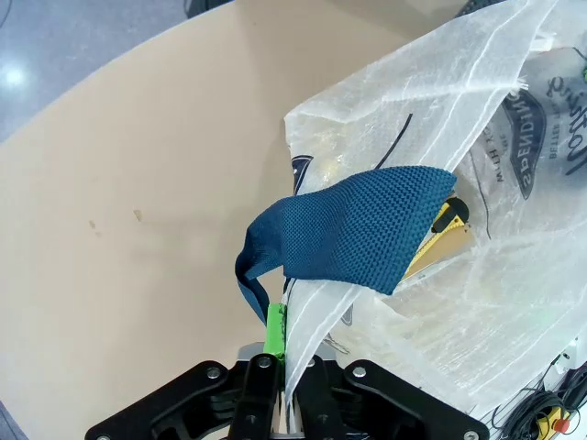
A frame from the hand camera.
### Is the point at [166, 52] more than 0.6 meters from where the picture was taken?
No

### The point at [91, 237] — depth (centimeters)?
33 centimeters

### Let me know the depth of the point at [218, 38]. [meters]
0.35 meters

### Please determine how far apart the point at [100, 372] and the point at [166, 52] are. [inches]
16 inches

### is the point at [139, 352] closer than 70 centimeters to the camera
Yes

